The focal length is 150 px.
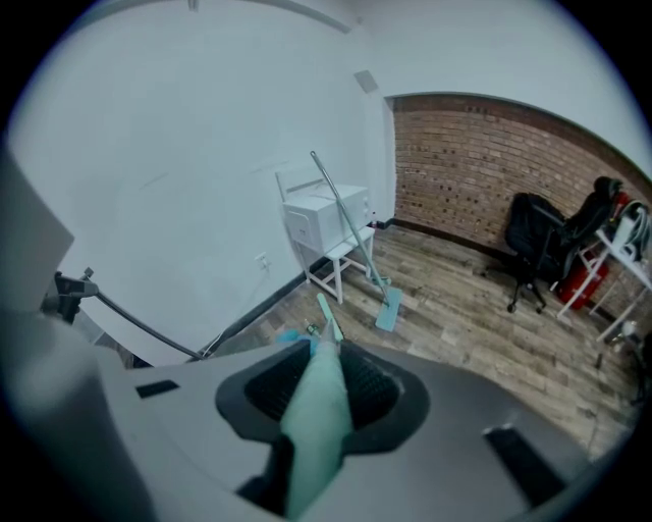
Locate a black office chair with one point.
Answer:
[535,240]

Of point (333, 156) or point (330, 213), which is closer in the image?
point (330, 213)

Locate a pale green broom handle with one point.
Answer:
[316,422]

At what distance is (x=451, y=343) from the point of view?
28.10 inches

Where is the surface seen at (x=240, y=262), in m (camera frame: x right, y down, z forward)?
(-0.523, 0.000, 0.857)

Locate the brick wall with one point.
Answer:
[468,164]

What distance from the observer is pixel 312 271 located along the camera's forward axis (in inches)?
53.99

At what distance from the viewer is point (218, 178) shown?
23.75 inches

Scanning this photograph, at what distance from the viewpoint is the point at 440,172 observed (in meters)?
1.177

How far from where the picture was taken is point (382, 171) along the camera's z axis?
54.42 inches

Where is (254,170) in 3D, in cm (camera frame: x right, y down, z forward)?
(-39.7, -49.7, 71.3)

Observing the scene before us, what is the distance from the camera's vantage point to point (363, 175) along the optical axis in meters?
1.382

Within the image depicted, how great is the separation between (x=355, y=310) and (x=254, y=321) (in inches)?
29.49

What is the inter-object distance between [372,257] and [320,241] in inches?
32.28

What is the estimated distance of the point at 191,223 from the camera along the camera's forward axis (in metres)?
0.585

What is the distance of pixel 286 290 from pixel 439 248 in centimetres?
155.6

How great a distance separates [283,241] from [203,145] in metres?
0.723

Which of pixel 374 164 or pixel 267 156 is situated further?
pixel 374 164

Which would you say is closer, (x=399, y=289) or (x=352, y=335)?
(x=352, y=335)

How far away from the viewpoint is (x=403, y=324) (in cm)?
88.0
